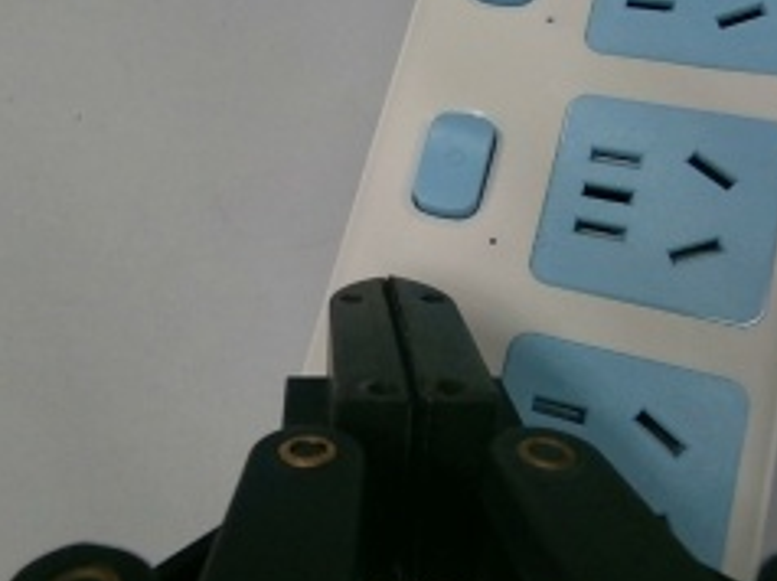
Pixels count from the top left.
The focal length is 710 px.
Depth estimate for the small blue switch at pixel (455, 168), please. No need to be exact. 5 inches
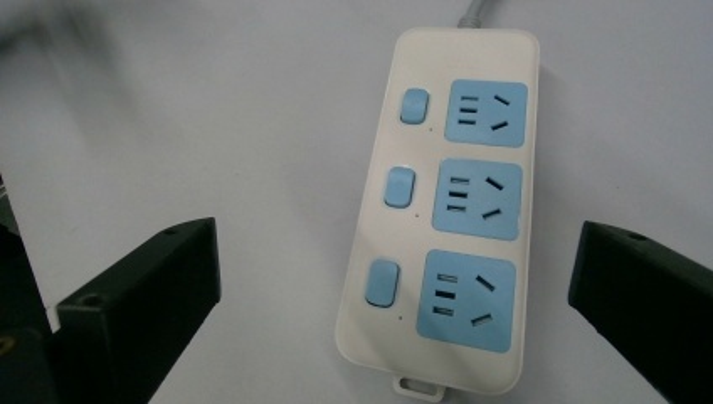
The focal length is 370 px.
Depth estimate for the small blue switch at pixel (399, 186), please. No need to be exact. 6 inches
